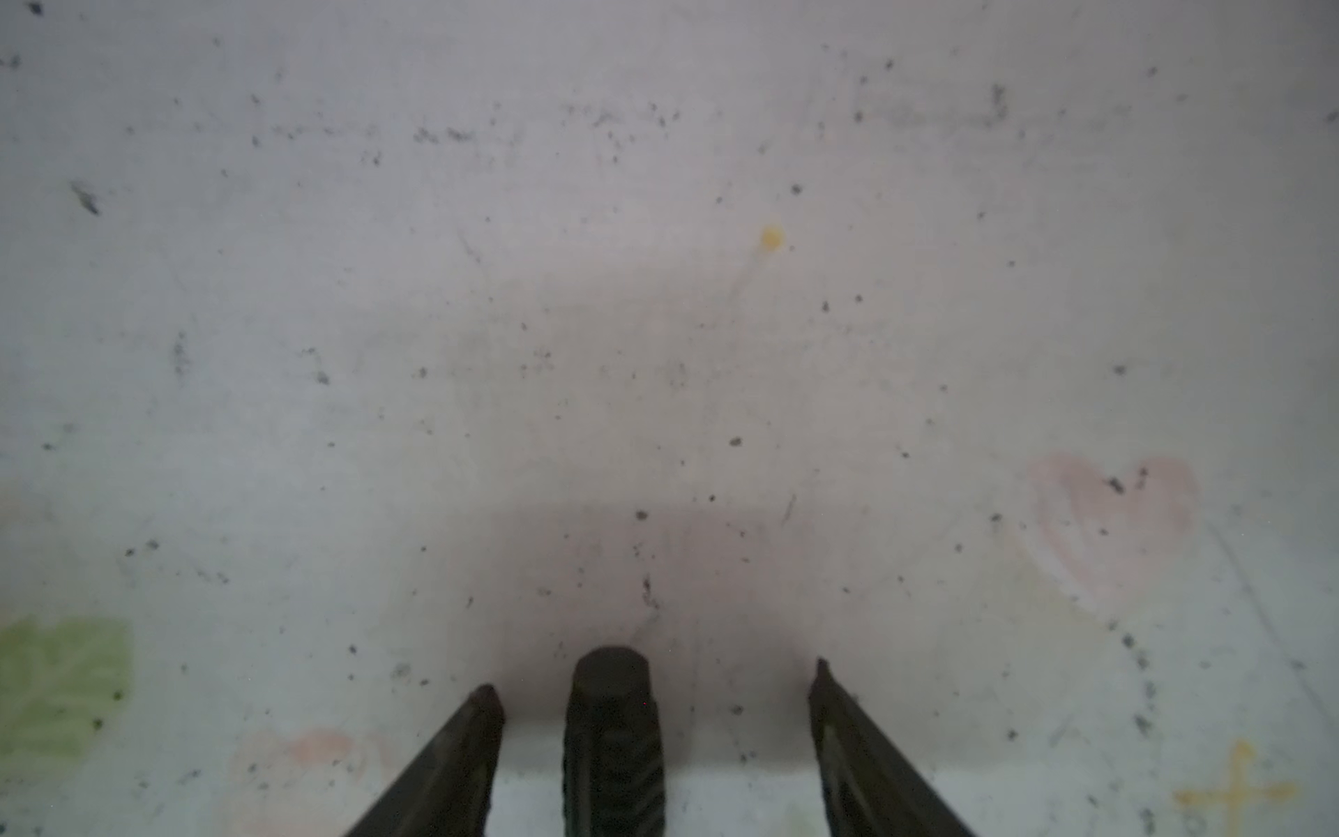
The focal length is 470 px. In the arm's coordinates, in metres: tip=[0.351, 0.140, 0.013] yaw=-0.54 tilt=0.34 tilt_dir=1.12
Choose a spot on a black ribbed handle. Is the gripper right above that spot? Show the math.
Black ribbed handle: at (612, 724)
Spot straight below the gripper: (651, 708)
Offset right in the image ≈ -0.006 m
Offset up in the image ≈ 0.006 m (as if seen from straight overhead; perspective puts the point's pixel below the landing spot)
Image right, in the arm's axes = (cos(yaw), sin(yaw)) = (cos(-0.54), sin(-0.54)) = (0.858, -0.514)
Image up, in the arm's axes = (-sin(yaw), cos(yaw)) = (0.514, 0.858)
Move = offset right × image right + offset up × image up = -0.006 × (0.858, -0.514) + 0.006 × (0.514, 0.858) = (-0.002, 0.008) m
New position = tip + move = (0.351, 0.140) + (-0.002, 0.008) = (0.349, 0.148) m
Length of the move = √((-0.002)² + 0.008²) = 0.008 m
Lined up (within 0.02 m)? 0.008 < 0.02, so yes
